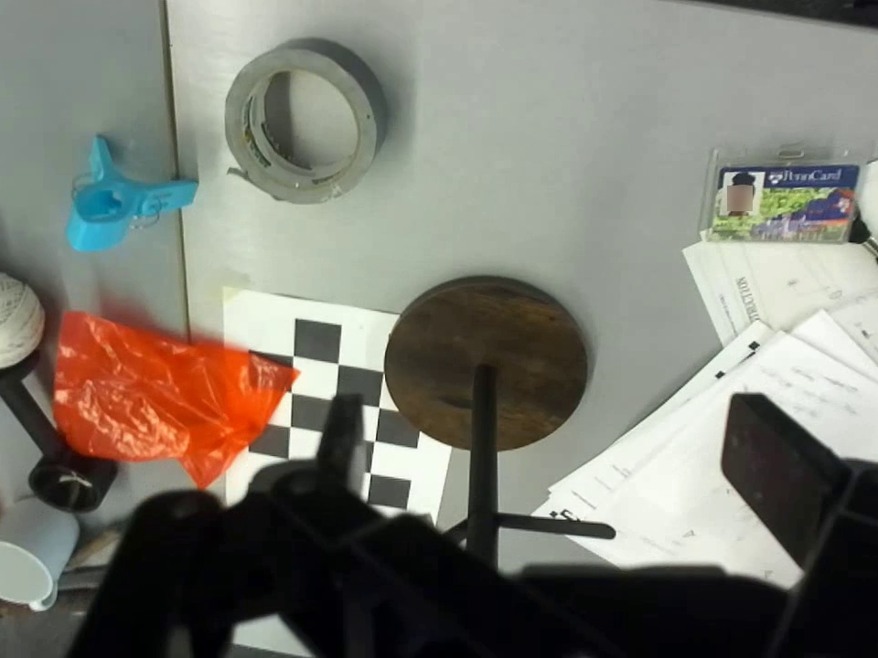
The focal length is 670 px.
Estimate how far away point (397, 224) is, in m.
0.516
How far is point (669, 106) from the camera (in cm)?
45.3
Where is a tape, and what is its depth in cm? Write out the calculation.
Position in the image: (296, 184)
Edges: (305, 39), (305, 203)
Size in the image = 203 - 39 = 164 px
Physical size ≈ 10.4 cm
Distance from the camera = focal length · physical size / size in the image = 670 · 10.4 / 164 = 42.5 cm
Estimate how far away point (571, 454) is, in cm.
60.8
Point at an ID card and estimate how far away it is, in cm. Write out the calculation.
Position in the image: (780, 204)
Edges: (783, 240), (784, 166)
Size in the image = √((784 - 783)² + (240 - 166)²) = 74 px
Physical size ≈ 5.2 cm
Distance from the camera = focal length · physical size / size in the image = 670 · 5.2 / 74 = 47.1 cm
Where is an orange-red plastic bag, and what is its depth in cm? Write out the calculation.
Position in the image: (163, 398)
Edges: (55, 371), (262, 430)
Size in the image = √((262 - 55)² + (430 - 371)²) = 215 px
Physical size ≈ 18.4 cm
Distance from the camera = focal length · physical size / size in the image = 670 · 18.4 / 215 = 57.3 cm
